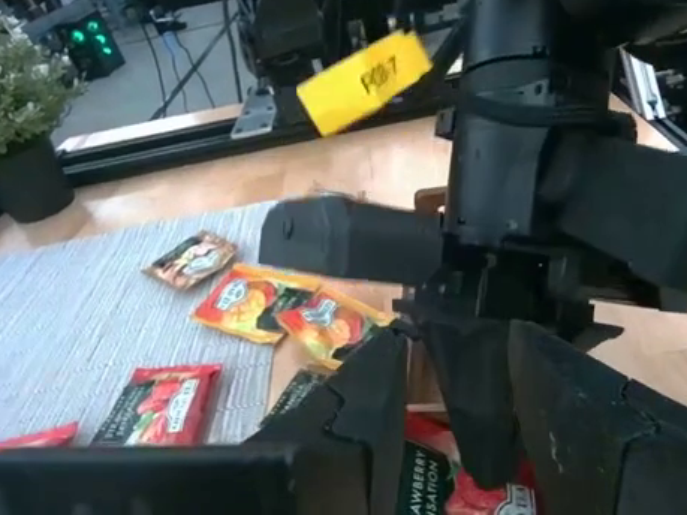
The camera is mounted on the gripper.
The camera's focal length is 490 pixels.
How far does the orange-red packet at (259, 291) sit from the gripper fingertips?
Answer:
About 28.2 centimetres
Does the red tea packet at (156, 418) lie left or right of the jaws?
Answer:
Left
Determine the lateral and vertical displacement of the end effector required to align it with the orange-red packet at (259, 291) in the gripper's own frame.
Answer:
Left: 12.2 centimetres, down: 9.7 centimetres
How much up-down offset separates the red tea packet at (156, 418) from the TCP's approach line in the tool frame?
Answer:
Down: 13.7 centimetres
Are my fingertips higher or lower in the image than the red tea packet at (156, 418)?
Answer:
Higher
